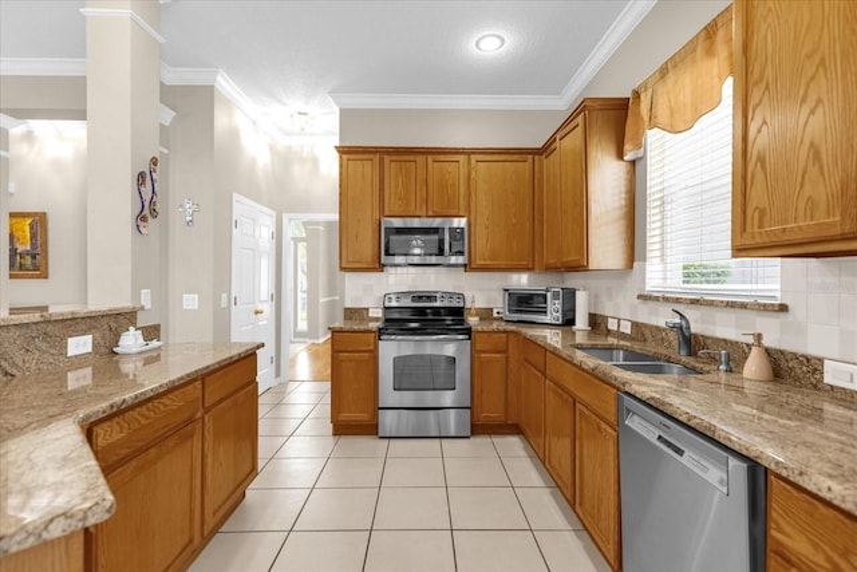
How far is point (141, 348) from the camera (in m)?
2.066
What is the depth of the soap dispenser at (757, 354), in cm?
157.4
